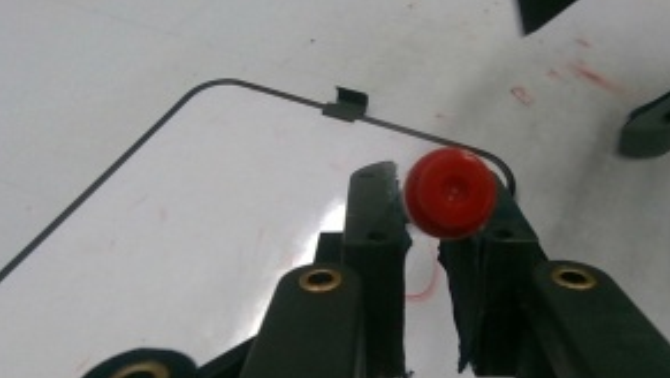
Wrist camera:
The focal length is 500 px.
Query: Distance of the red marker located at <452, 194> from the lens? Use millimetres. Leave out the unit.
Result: 87
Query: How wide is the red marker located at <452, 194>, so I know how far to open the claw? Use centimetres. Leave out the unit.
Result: 1.5
